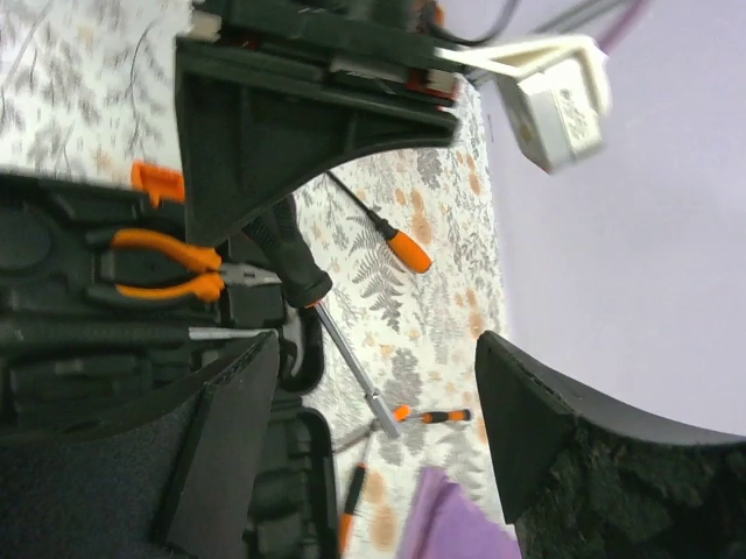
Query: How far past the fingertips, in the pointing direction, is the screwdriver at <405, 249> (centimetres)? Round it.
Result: About 31 cm
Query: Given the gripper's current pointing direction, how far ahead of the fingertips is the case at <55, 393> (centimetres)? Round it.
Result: About 3 cm
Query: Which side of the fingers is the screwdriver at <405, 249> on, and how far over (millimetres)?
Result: Right: 33 mm
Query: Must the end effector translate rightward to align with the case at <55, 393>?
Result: No
